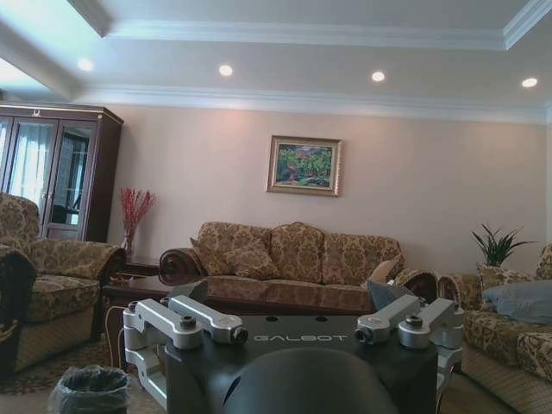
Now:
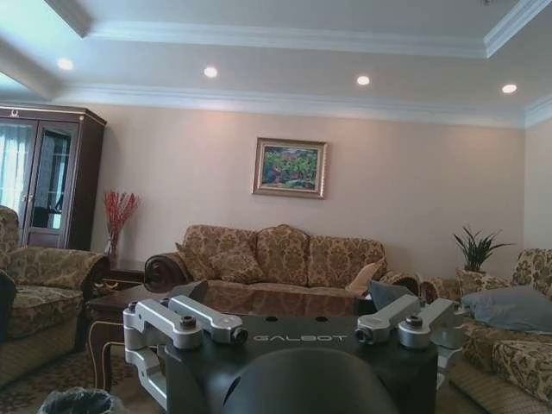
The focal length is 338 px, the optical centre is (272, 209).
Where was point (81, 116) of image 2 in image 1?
[99, 115]
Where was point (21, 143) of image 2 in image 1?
[42, 142]
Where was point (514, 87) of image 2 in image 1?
[534, 81]
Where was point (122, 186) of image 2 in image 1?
[138, 184]
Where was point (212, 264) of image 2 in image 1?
[226, 260]
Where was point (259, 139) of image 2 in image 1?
[273, 137]
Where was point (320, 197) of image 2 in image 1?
[334, 194]
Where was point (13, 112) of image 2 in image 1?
[35, 112]
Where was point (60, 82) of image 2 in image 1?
[80, 83]
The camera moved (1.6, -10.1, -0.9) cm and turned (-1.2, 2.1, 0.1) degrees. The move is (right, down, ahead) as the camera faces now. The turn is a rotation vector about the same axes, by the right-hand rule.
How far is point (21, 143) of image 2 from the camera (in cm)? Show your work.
Same point in image 1: (42, 142)
Lens distortion: small
With the camera's turn undone = (42, 142) rotated by (1.2, -2.1, -0.1) degrees = (22, 133)
Shift in y = 133 - 143 = -10 px
Pixels from centre = 133 - 209 = -76 px
Depth = (focal length * move down - pixels from centre * move ahead) / shift = (338 * (-10.1) - (-76) * (-0.9)) / (-10) = (-3413.8 - 68.4) / (-10) = -3482.2 / (-10) = 348.2 cm
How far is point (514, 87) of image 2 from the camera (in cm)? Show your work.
Same point in image 1: (534, 81)
Lens distortion: small
With the camera's turn undone = (534, 81) rotated by (1.2, -2.1, -0.1) degrees = (516, 76)
Shift in y = 76 - 87 = -11 px
Pixels from centre = 76 - 209 = -133 px
Depth = (focal length * move down - pixels from centre * move ahead) / shift = (338 * (-10.1) - (-133) * (-0.9)) / (-11) = (-3413.8 - 119.7) / (-11) = -3533.5 / (-11) = 321.2 cm
